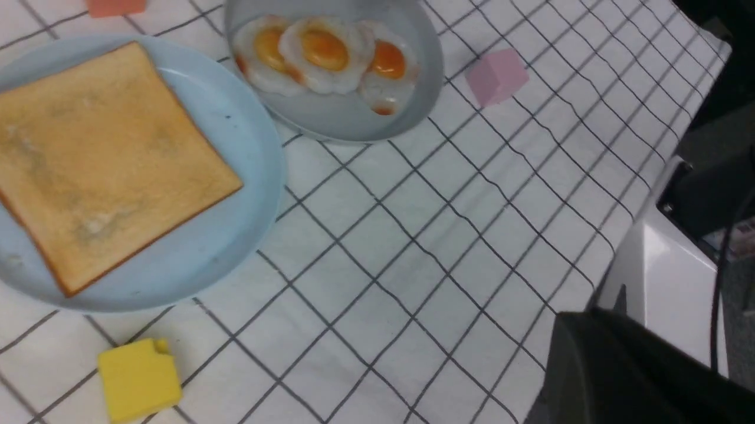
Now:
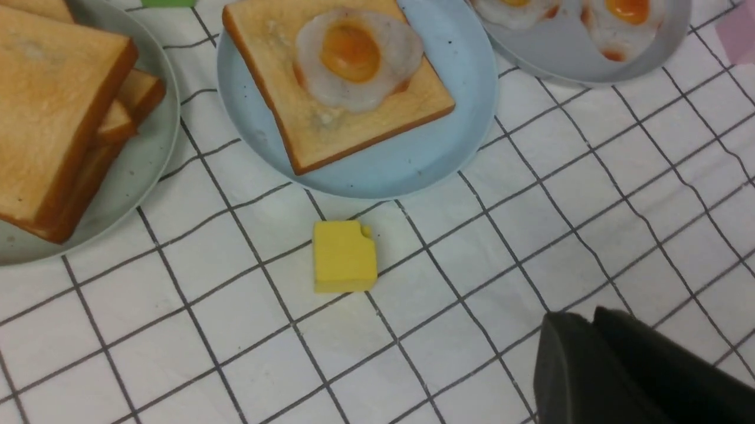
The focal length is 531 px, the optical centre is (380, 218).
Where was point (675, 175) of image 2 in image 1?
[451, 210]
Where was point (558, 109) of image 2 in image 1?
[343, 169]
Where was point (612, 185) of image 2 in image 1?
[401, 230]
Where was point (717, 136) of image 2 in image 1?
[479, 170]
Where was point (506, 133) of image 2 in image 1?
[298, 200]
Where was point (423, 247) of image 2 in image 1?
[231, 338]
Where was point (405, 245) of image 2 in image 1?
[209, 342]
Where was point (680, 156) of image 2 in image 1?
[452, 193]
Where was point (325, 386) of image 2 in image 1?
out of view
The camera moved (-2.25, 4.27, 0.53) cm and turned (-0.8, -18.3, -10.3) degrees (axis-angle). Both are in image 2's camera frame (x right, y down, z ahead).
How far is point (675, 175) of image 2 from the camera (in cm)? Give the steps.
In image 1: (451, 210)
Lens distortion: small
Without the rotation = (451, 210) rotated by (0.8, 18.3, 10.3) degrees = (638, 232)
Disparity in y = 232 - 175 = 57 px
Pixels from centre = 232 - 218 = 14 px
Depth = (focal length * move down - pixels from centre * move ahead) / disparity = (531 * 4.27 - 14 * 0.53) / 57 = (2267.37 - 7.42) / 57 = 2259.95 / 57 = 39.6 cm
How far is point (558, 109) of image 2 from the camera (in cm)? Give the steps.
In image 1: (343, 169)
Lens distortion: small
Without the rotation = (343, 169) rotated by (0.8, 18.3, 10.3) degrees = (525, 169)
Disparity in y = 169 - 109 = 60 px
Pixels from centre = 169 - 218 = -49 px
Depth = (focal length * move down - pixels from centre * move ahead) / disparity = (531 * 4.27 - (-49) * 0.53) / 60 = (2267.37 - (-25.97)) / 60 = 2293.34 / 60 = 38.2 cm
